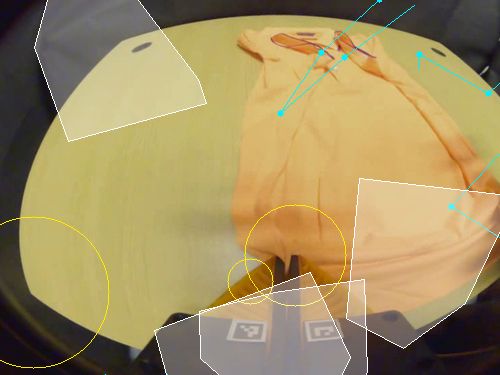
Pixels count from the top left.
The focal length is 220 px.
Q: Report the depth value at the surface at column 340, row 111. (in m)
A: 0.249 m
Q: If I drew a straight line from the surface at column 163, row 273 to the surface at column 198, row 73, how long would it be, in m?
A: 0.345 m
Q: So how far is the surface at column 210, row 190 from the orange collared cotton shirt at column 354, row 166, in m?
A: 0.153 m
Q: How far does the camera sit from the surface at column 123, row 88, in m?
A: 0.337 m
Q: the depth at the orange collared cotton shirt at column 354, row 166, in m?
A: 0.212 m
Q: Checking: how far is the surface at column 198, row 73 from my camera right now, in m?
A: 0.324 m
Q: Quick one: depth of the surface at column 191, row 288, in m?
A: 0.179 m
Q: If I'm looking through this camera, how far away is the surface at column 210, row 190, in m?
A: 0.218 m
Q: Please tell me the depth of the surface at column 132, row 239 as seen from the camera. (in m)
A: 0.202 m
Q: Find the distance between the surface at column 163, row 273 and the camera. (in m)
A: 0.186 m
